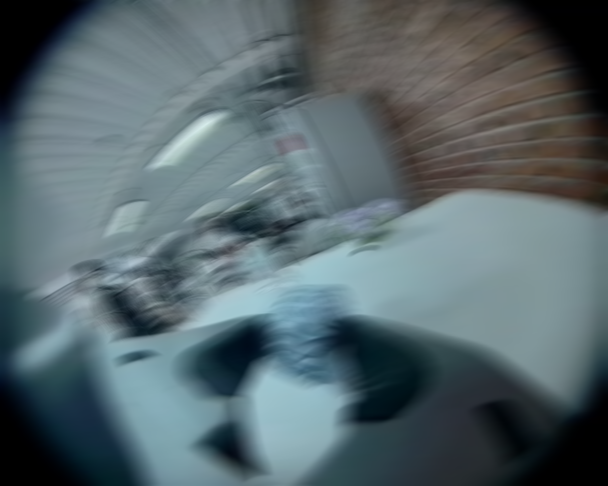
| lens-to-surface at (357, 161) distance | 783 millimeters |
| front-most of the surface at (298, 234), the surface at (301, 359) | the surface at (301, 359) |
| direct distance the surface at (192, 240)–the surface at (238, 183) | 2781 millimeters |
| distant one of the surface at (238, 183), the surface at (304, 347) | the surface at (238, 183) |
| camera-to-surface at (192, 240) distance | 4584 millimeters |
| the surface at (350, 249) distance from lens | 444 millimeters |
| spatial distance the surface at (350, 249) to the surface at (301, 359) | 403 millimeters |
